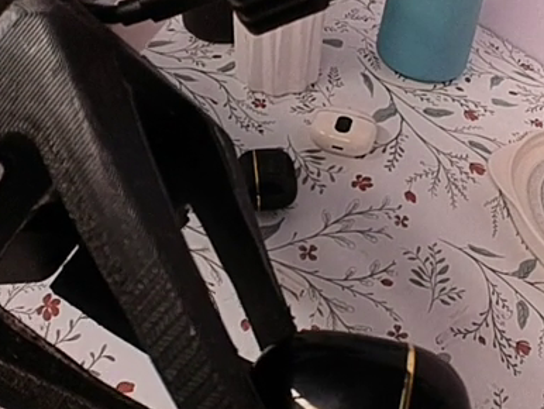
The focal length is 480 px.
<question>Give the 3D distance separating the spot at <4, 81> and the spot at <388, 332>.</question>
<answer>27.3cm</answer>
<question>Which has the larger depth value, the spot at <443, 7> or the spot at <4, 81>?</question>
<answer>the spot at <443, 7></answer>
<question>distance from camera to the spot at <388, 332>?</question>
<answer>28.9cm</answer>
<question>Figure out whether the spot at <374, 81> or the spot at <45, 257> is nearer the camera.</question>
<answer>the spot at <45, 257></answer>
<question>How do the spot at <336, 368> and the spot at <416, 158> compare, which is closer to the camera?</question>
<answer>the spot at <336, 368></answer>
